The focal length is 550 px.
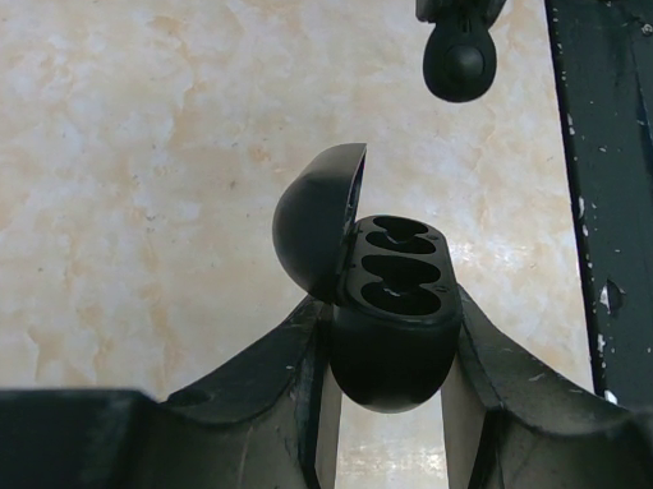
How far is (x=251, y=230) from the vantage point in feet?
1.086

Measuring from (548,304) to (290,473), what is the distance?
0.980 feet

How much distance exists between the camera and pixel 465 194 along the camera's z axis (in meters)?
0.352

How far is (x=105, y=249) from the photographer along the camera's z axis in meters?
0.320

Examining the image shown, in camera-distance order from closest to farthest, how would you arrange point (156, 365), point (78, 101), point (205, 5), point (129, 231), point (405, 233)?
point (405, 233)
point (156, 365)
point (129, 231)
point (78, 101)
point (205, 5)

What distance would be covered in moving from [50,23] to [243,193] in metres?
0.169

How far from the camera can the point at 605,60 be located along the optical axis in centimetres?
39.8

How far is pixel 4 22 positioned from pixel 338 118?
0.707 feet

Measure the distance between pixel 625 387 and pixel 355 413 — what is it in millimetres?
164

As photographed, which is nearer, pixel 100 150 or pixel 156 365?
pixel 156 365

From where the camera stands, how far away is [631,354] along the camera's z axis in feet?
1.061

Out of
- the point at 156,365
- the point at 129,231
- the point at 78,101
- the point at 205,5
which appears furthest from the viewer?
the point at 205,5

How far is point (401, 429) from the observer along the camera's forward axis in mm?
300

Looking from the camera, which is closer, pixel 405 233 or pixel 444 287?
pixel 444 287

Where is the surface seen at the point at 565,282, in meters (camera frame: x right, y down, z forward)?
(0.152, 0.025, 0.337)

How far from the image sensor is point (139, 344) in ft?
0.999

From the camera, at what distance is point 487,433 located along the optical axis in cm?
6.3

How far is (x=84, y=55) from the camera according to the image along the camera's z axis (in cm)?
36.0

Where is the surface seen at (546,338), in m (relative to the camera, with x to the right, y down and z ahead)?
(0.134, 0.058, 0.324)

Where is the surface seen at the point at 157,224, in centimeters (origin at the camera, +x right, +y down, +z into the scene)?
(-9.5, -1.2, 32.8)

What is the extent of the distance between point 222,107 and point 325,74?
0.072 metres

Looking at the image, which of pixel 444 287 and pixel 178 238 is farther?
pixel 178 238

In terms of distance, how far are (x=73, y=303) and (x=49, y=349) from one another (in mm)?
25
